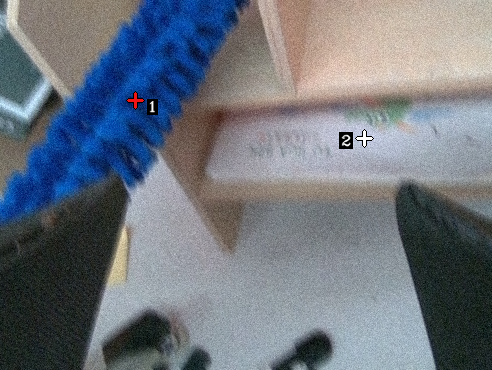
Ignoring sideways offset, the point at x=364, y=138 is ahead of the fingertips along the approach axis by 7.1 in.
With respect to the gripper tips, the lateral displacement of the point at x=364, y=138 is 3.7 in to the right.
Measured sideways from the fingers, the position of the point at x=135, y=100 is 3.0 in to the left.
